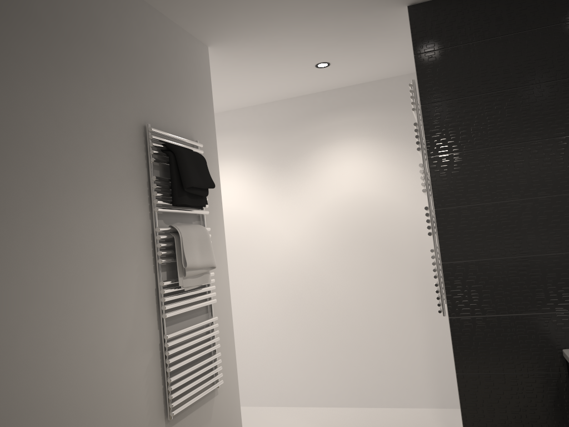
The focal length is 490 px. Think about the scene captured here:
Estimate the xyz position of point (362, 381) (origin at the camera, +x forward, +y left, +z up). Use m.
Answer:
(3.83, -0.60, -1.43)

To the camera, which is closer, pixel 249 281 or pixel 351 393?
pixel 351 393

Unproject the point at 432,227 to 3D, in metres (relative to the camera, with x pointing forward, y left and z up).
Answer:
(2.64, -0.79, -0.16)

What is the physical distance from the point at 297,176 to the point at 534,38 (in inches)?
82.2

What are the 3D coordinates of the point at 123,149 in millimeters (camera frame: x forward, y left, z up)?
(2063, 674, 201)

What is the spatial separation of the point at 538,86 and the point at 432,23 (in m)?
0.63

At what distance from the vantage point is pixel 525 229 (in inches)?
95.7

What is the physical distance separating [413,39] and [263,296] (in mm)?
2406

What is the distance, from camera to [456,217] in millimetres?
2543

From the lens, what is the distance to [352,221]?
3.92 meters

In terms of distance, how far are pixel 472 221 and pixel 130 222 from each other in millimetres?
1666

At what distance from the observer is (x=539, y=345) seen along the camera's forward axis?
2380 millimetres

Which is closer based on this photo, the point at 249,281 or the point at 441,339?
the point at 441,339

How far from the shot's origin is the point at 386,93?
12.8 feet

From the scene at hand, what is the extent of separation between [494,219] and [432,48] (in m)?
0.96

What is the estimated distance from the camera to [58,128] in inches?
68.0

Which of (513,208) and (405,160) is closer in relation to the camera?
(513,208)

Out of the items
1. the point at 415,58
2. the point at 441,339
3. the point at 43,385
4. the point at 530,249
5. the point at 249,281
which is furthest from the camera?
the point at 249,281

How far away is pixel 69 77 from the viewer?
181 centimetres

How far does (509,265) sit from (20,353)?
84.4 inches

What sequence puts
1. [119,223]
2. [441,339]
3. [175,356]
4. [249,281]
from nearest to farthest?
[119,223] < [175,356] < [441,339] < [249,281]

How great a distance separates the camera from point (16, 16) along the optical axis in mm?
1621

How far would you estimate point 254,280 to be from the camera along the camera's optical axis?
417cm
